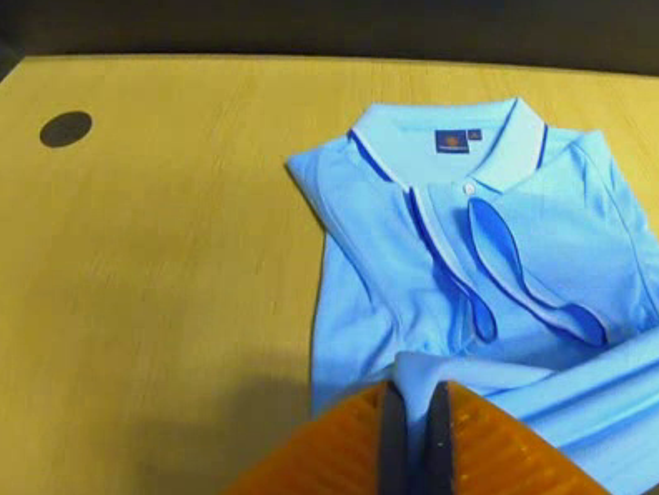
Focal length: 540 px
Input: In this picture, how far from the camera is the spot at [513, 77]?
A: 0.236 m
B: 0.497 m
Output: B
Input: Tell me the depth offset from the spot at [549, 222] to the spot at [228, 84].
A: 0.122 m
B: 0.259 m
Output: A
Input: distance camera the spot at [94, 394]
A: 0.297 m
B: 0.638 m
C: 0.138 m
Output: A
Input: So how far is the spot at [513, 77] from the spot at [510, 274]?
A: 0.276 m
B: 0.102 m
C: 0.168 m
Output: A
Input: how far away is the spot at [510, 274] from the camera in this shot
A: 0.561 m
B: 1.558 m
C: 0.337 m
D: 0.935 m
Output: C
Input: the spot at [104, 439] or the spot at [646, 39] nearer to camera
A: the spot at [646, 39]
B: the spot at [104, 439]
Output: B
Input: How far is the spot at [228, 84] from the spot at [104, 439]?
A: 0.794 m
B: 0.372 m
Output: B
